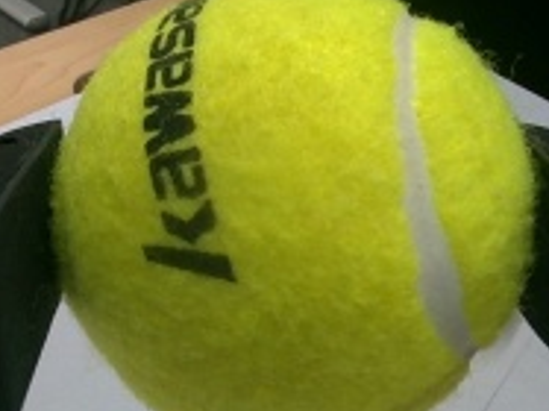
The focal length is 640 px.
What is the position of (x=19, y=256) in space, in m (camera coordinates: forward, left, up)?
(0.084, 0.035, -0.007)

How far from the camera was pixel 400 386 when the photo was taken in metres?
0.080

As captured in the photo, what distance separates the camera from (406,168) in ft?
0.245

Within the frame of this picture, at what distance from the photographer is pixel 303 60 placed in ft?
0.252

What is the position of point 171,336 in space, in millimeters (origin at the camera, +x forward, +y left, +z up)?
(81, 13, -17)

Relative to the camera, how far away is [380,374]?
3.10 inches

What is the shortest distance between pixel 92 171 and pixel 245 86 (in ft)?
0.078

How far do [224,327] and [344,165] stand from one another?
0.080 ft

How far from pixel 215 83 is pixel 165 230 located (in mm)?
19

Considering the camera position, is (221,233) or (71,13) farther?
(71,13)

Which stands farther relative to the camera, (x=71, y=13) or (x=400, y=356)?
(x=71, y=13)

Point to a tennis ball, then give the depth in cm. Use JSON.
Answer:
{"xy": [286, 209], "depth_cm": 7.3}

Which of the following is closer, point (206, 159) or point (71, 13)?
point (206, 159)

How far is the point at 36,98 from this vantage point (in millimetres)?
429

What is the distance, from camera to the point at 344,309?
2.94 inches

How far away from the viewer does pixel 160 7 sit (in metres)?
0.552

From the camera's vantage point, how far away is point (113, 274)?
0.270 feet

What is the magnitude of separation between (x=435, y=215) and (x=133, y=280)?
0.038 meters
